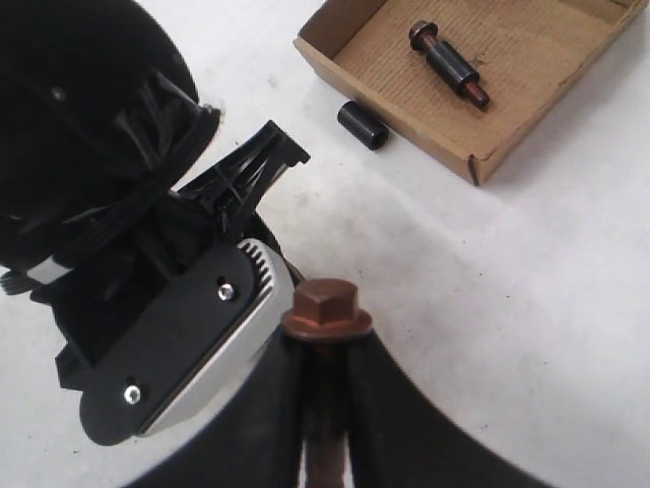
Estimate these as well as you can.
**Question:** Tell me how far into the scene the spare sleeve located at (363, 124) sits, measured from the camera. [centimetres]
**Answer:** 32.2

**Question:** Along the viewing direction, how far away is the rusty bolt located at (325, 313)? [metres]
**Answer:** 0.104

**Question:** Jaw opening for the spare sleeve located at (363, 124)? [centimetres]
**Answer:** 1.9

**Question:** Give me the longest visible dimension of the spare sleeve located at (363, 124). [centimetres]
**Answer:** 3.8

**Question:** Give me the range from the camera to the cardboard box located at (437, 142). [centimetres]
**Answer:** 27.3

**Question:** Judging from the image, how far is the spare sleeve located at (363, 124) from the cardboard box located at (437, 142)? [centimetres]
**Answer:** 6.4

